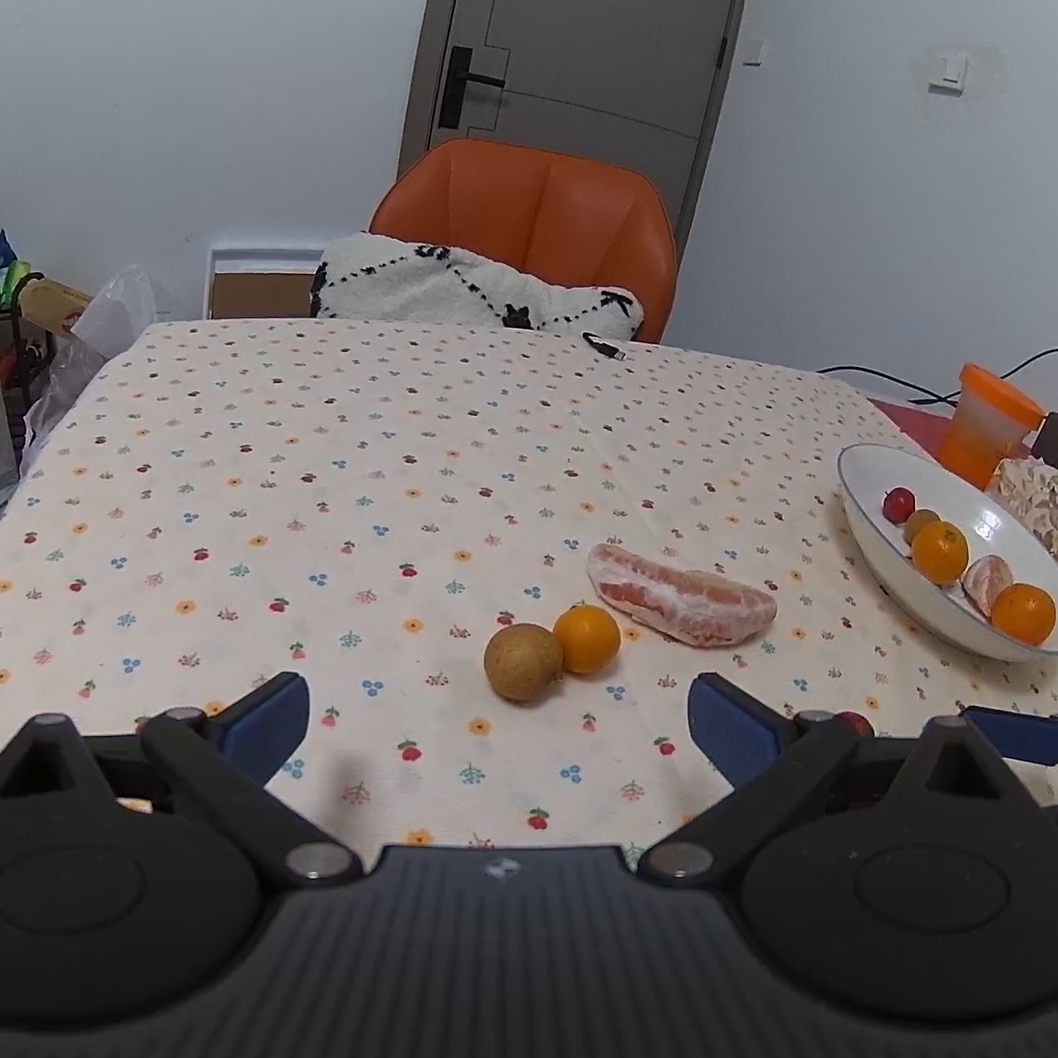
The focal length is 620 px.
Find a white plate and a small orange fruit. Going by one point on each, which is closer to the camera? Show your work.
White plate: pixel (869, 467), depth ~ 37.0 cm
Small orange fruit: pixel (587, 632), depth ~ 21.7 cm
Depths: 21.7 < 37.0
Closer to the camera: small orange fruit
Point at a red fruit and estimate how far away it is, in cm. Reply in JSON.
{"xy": [896, 508], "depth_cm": 35.4}
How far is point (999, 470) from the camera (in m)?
0.440
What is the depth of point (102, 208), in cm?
122.3
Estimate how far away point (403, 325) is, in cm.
49.2
